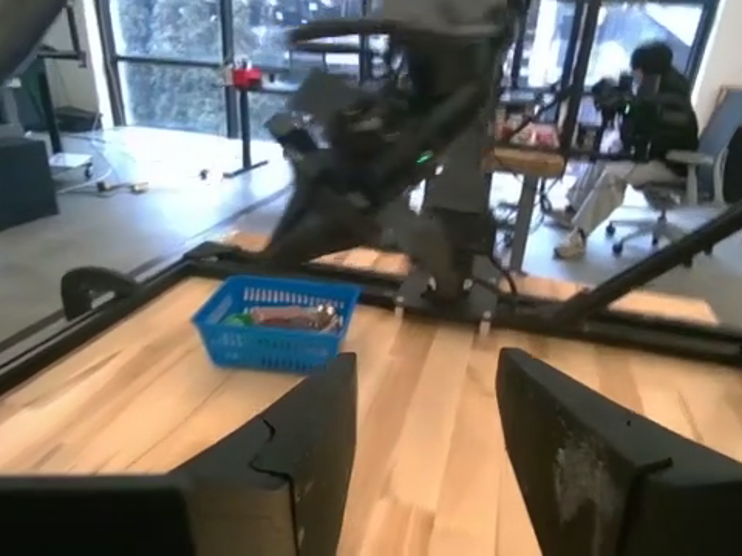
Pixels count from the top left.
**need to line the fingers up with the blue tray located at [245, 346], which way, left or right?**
left

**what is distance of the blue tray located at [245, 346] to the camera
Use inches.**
19.7 inches

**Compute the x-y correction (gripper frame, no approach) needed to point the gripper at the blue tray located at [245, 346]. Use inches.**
left: 6.0 inches; down: 6.9 inches

